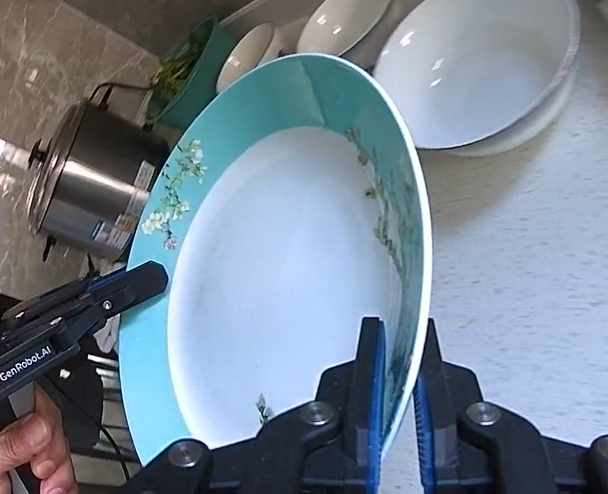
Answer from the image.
- Identify the one closer to the camera: pixel (586, 193) or pixel (449, 379).
A) pixel (586, 193)
B) pixel (449, 379)
- B
- Identify the one closer to the camera: pixel (510, 83) or pixel (44, 227).
A) pixel (44, 227)
B) pixel (510, 83)
- B
- Identify the one closer to the camera: pixel (256, 105) or pixel (500, 112).
A) pixel (256, 105)
B) pixel (500, 112)
- A
- How far from the camera would you say pixel (579, 224) is?
A) 72.5cm
B) 31.9cm
C) 48.1cm
D) 21.1cm
- D
